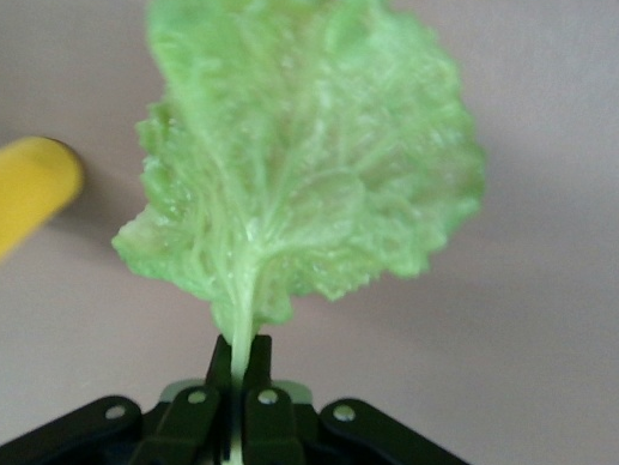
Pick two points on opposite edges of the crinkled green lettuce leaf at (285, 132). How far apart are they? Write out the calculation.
Real size ≈ 12.3 cm
Edges: (143, 275), (405, 13)
Size in the image = √((405 - 143)² + (275 - 13)²) = 371 px
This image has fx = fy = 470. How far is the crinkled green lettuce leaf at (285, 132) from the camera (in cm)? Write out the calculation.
Depth = focal length · real size / size in the image = 470 · 12.3 / 371 = 15.6 cm
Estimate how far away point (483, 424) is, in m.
0.34
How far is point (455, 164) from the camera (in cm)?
15.2
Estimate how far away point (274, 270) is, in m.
0.15
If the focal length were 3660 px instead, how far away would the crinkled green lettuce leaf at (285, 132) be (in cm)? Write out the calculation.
Depth = focal length · real size / size in the image = 3660 · 12.3 / 371 = 121.3 cm
